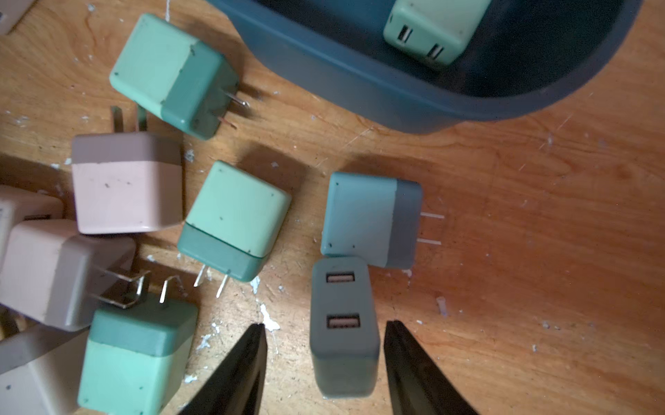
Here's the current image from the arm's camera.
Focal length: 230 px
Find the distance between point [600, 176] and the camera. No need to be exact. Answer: 0.14m
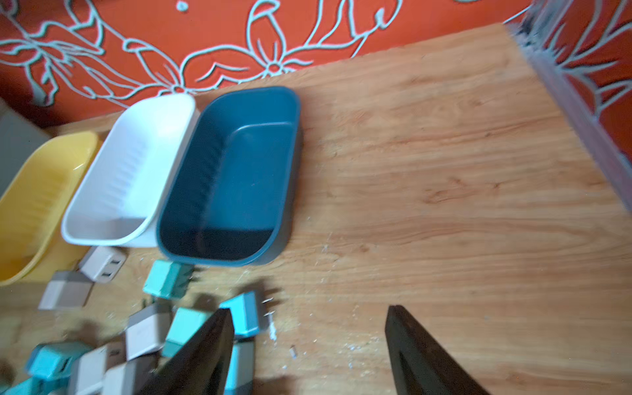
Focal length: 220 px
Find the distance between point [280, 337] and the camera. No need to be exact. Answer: 0.25m
